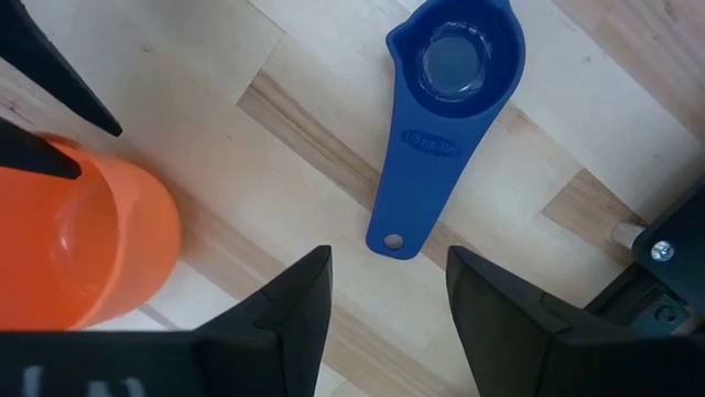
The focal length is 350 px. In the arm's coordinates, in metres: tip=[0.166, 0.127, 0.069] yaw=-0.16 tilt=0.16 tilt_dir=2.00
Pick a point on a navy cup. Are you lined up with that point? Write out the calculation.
Navy cup: pixel (442, 121)
Spot straight below the gripper: (391, 212)
Gap right in the picture ≈ 0.020 m
Gap up in the picture ≈ 0.042 m
Picture right, in the arm's axes = (cos(yaw), sin(yaw)) = (cos(-0.16), sin(-0.16)) = (0.987, -0.159)
Picture up, in the arm's axes = (-sin(yaw), cos(yaw)) = (0.159, 0.987)
Move = gap right × picture right + gap up × picture up = 0.020 × (0.987, -0.159) + 0.042 × (0.159, 0.987) = (0.026, 0.038) m
New position = tip + move = (0.166, 0.127) + (0.026, 0.038) = (0.192, 0.165) m
Distance to move = √(0.026² + 0.038²) = 0.046 m
Lined up (within 0.02 m)? 0.046 ≥ 0.02, so no
